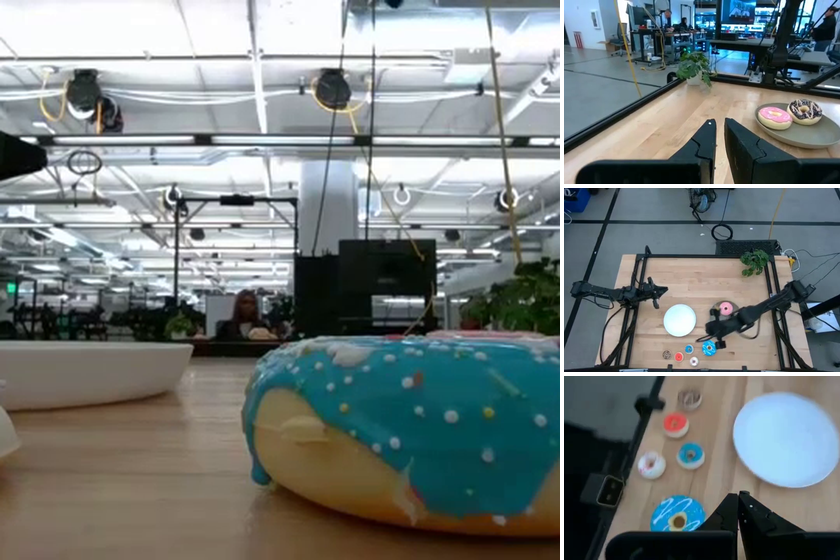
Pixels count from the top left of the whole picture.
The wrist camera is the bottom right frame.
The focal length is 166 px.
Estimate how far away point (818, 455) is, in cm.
29.3
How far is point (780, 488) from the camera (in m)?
0.28
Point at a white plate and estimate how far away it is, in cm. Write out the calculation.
Location: (787, 445)
Edge pixels: (733, 440), (839, 440)
Size in pixels = 839 - 733 = 106 px
Actual size ≈ 18.9 cm
Distance from the camera = focal length * actual size / size in pixels = 166 * 18.9 / 106 = 29.6 cm
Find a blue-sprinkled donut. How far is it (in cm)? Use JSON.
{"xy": [678, 519], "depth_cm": 23.8}
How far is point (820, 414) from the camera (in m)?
0.31
